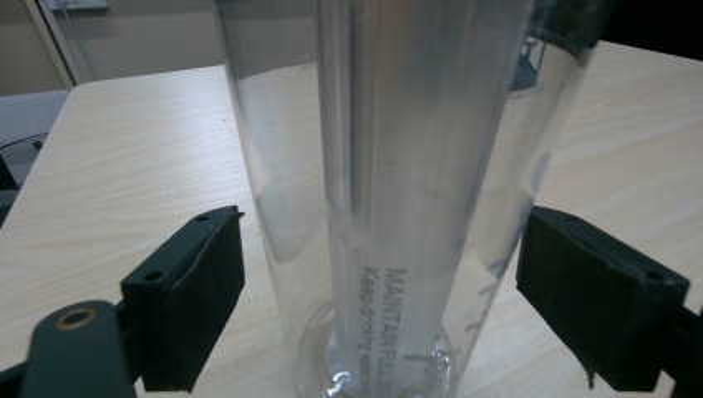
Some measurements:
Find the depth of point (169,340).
That's 0.066 m.
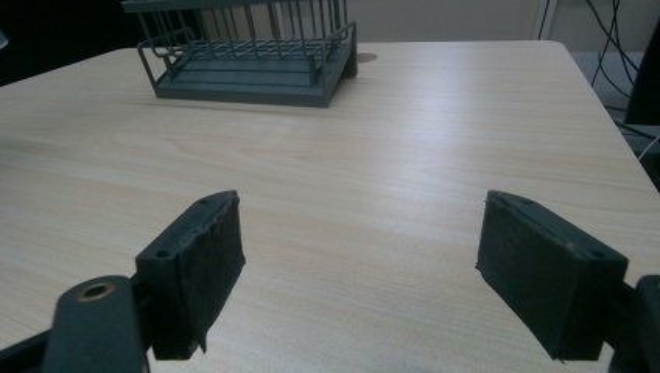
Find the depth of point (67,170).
That's 0.320 m.
